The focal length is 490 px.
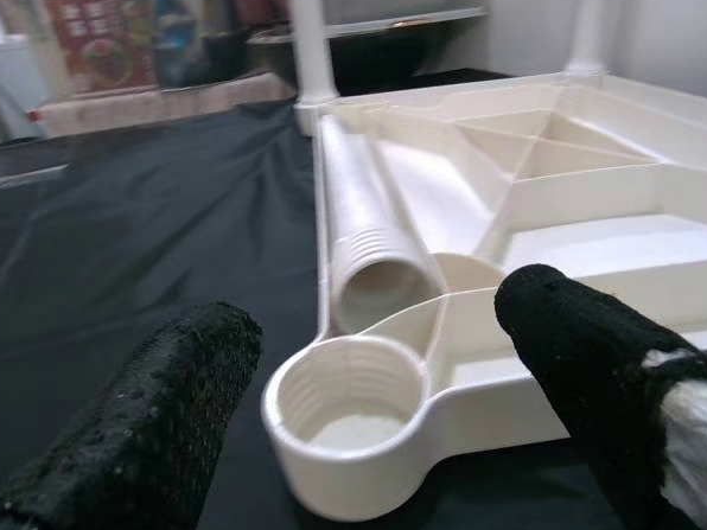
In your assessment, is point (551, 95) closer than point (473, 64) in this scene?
Yes

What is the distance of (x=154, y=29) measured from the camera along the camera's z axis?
94.7 cm

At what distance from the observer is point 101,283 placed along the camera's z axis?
0.309m

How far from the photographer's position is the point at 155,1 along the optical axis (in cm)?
93.0

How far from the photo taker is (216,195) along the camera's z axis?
1.400 ft

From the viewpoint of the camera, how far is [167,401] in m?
0.065

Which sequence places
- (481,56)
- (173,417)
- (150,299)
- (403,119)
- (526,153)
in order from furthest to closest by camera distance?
1. (481,56)
2. (403,119)
3. (526,153)
4. (150,299)
5. (173,417)

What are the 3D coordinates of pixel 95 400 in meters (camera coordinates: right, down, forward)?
(-0.034, 0.018, 0.064)

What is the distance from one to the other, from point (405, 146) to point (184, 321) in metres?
0.419

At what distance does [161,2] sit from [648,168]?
0.947m

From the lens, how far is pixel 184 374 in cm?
7.0

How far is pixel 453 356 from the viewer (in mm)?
200

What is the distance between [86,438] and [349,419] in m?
0.127

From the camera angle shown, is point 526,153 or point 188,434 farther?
point 526,153

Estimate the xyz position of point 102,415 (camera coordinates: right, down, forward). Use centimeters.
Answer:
(-3.1, 1.9, 6.1)

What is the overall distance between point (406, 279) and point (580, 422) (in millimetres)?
136

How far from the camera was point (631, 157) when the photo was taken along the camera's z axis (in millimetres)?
321

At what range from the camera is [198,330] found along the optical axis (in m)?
0.080

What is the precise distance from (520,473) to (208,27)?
1.049 m

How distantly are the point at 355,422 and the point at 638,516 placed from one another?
0.117 meters

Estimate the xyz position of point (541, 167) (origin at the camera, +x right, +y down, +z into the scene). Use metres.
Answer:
(0.142, -0.073, 0.362)

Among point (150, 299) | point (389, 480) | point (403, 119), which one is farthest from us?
point (403, 119)

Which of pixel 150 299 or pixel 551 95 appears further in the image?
pixel 551 95
